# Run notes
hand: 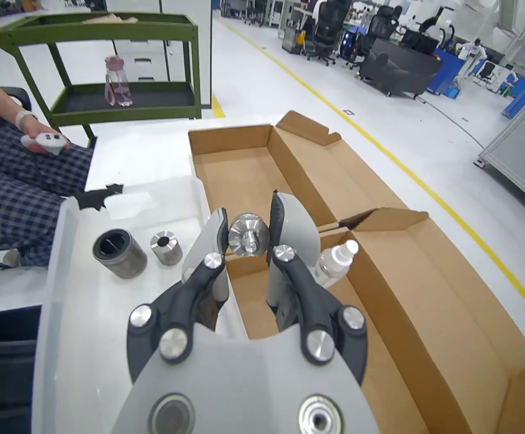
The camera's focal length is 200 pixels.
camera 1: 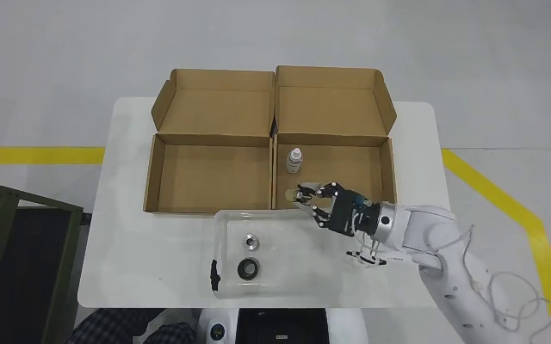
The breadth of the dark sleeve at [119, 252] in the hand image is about 2 inches.
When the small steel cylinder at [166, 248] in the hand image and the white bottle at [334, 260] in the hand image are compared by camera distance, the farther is the small steel cylinder.
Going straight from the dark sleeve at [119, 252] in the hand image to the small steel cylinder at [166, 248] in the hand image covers 2 inches.
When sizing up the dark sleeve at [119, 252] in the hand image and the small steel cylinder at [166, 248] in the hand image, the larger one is the dark sleeve.
